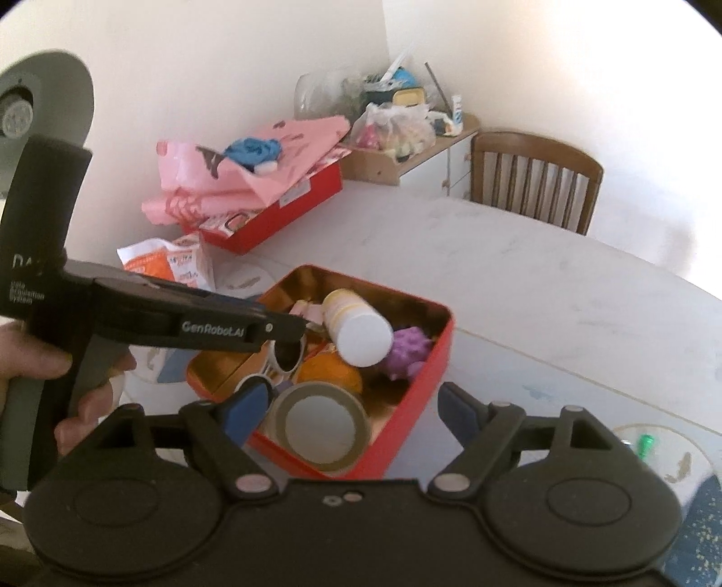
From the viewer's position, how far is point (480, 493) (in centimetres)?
5.5

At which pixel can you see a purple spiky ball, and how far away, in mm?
[409,352], 276 mm

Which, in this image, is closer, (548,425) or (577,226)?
(548,425)

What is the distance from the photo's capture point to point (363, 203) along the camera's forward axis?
61.1 centimetres

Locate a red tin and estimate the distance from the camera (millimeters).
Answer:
(433, 361), 260 millimeters

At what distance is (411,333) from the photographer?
0.288 metres

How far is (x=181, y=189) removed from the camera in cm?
45.3

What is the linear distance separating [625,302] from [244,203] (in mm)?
526

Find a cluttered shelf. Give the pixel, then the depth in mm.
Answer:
[406,158], 717 mm

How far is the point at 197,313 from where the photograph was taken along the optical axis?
0.426 ft

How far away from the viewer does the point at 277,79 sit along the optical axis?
2.242 feet

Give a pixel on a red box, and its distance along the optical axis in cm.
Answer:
(280, 217), 56.4 cm

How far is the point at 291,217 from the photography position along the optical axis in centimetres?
58.5

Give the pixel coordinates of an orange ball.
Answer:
(330, 368)

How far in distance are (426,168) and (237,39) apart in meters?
0.561

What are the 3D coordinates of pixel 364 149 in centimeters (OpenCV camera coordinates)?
(2.0, -34.6, 67.2)

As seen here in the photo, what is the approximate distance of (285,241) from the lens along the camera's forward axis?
542mm

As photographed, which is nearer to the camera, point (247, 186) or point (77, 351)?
point (77, 351)

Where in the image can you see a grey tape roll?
(318, 425)

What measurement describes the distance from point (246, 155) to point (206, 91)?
295 millimetres

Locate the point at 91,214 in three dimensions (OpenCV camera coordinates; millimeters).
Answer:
(-490, -175, 462)

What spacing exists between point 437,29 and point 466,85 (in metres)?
0.237

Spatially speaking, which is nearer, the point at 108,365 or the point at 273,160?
the point at 108,365
